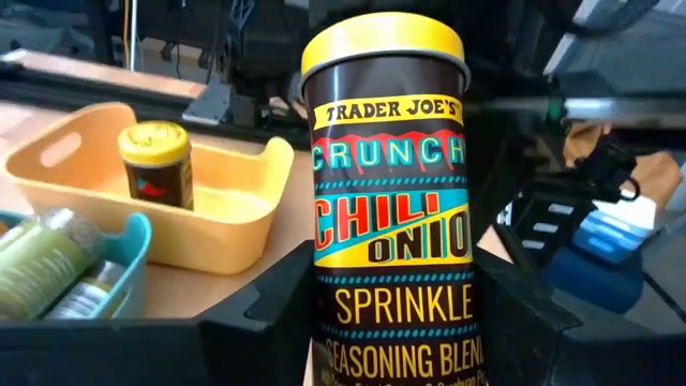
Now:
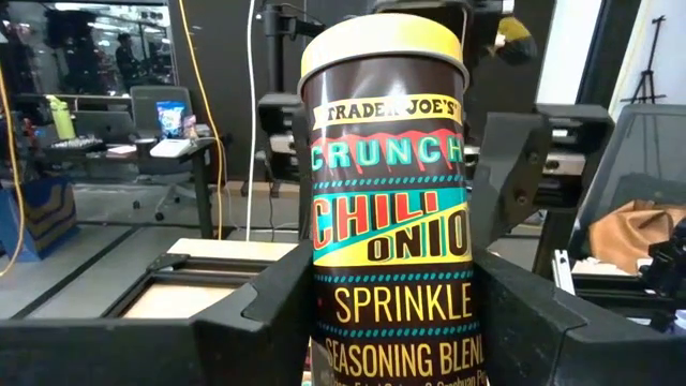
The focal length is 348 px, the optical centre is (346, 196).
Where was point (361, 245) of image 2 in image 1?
moved
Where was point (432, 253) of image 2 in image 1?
moved
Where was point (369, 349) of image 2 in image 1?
moved
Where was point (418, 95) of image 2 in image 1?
moved
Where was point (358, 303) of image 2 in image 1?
moved
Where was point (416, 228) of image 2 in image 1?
moved
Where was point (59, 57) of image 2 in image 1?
out of view
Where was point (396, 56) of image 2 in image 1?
moved
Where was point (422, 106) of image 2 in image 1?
moved
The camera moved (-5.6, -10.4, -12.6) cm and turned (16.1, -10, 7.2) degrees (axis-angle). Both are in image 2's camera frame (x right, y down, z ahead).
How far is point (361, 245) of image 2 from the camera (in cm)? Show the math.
Same point in image 1: it moved, so can't triangulate
Depth ≈ 8.0 cm
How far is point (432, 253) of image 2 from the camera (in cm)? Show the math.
Same point in image 1: it moved, so can't triangulate
Depth ≈ 8.0 cm
